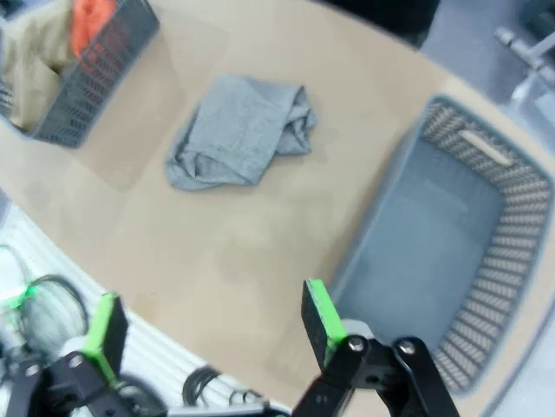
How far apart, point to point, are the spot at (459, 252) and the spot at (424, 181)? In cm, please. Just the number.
11.9
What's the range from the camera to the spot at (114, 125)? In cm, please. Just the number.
46.8
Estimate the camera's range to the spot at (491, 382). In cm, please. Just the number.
39.6
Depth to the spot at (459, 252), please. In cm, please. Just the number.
41.2
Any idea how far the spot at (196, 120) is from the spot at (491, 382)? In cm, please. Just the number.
64.2
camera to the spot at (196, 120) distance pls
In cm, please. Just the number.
43.3
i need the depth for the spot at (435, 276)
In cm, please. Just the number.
41.4
